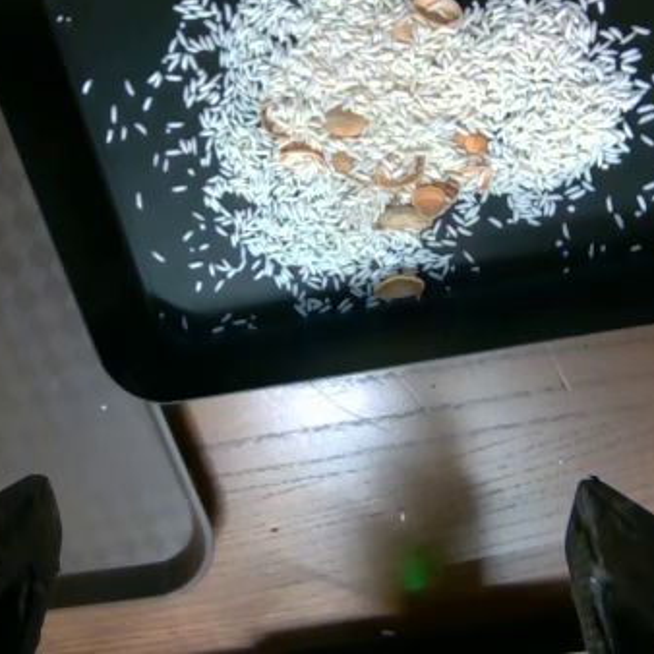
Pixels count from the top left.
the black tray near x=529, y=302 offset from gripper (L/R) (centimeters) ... 9.1 right
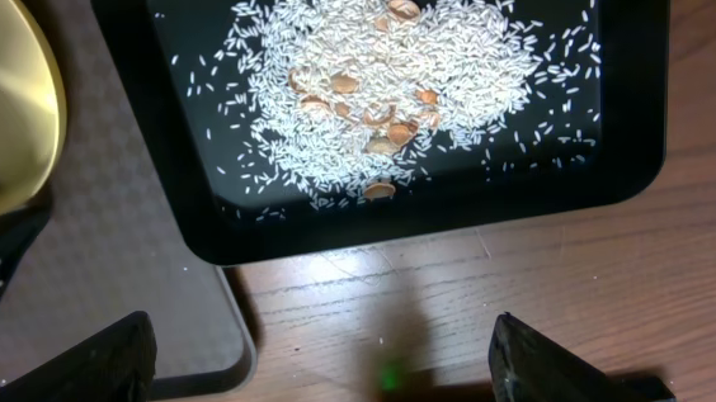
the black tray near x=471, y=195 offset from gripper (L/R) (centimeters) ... 9.7 right
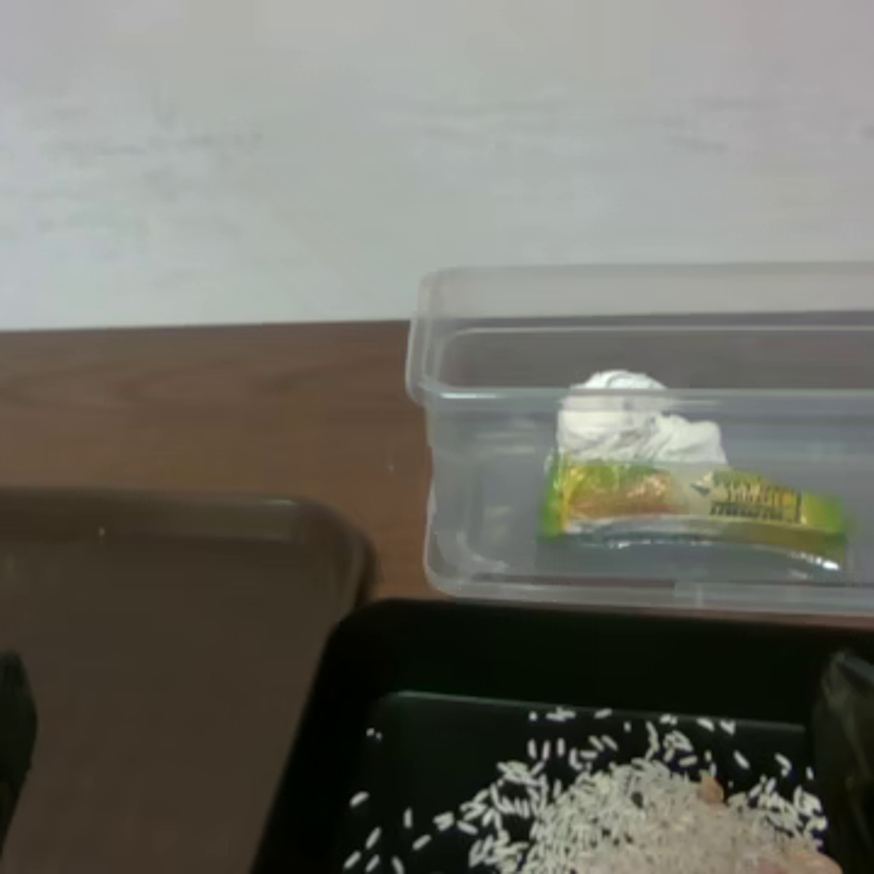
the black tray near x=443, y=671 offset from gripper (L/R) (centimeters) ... 1.1 right
